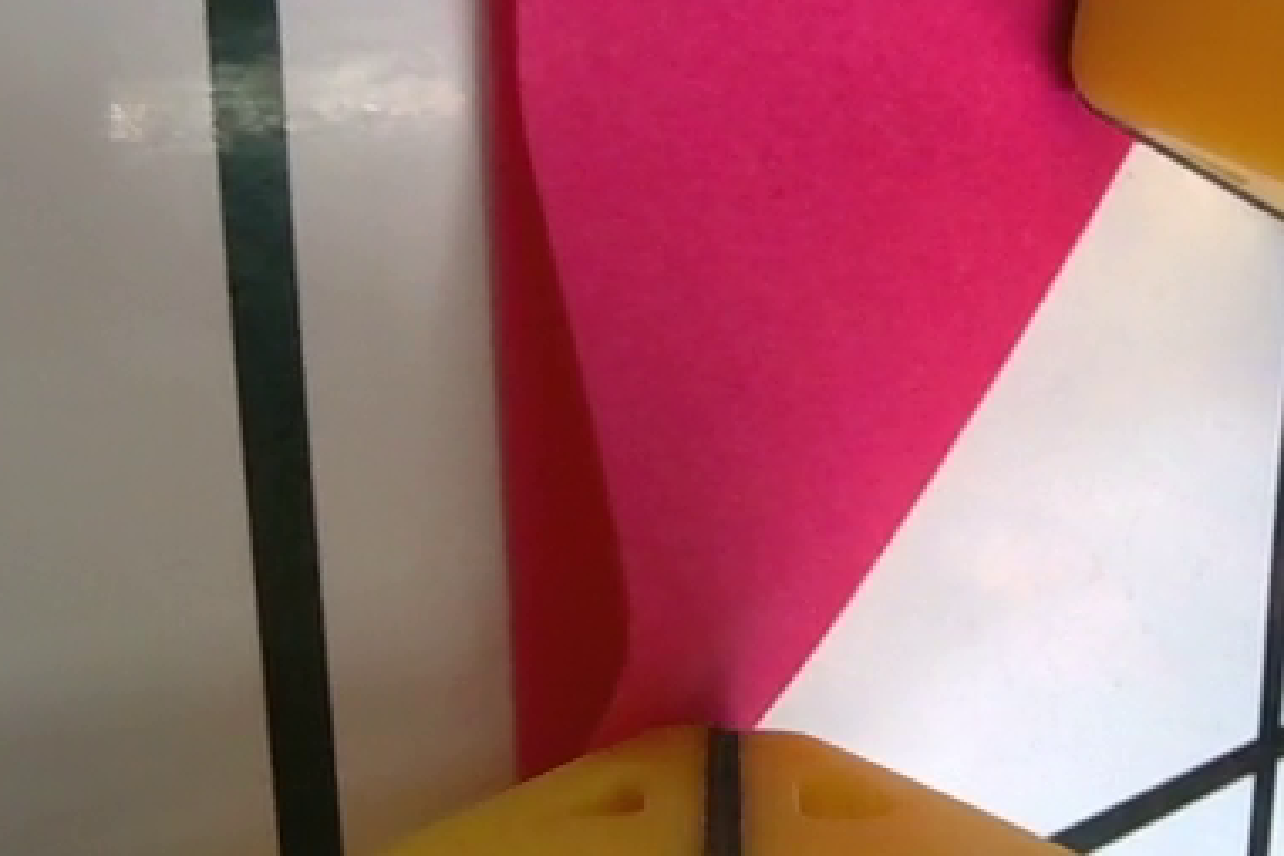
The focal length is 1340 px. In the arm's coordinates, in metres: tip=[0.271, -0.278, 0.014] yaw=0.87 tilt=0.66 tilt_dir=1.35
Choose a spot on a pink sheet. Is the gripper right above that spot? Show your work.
Pink sheet: at (797, 136)
Spot straight below the gripper: (679, 762)
Gap right in the image ~ 0.009 m
Gap up in the image ~ 0.045 m
Image right, in the arm's axes = (cos(yaw), sin(yaw)) = (cos(0.87), sin(0.87)) = (0.645, 0.764)
Image up, in the arm's axes = (-sin(yaw), cos(yaw)) = (-0.764, 0.645)
Move = gap right * image right + gap up * image up = 0.009 * (0.645, 0.764) + 0.045 * (-0.764, 0.645) = (-0.029, 0.036) m
Goal = tip + move = (0.271, -0.278) + (-0.029, 0.036) = (0.242, -0.242) m
Distance to move = sqrt((-0.029)**2 + 0.036**2) = 0.046 m
Lined up (within 0.02 m)? 0.046 >= 0.02, so no
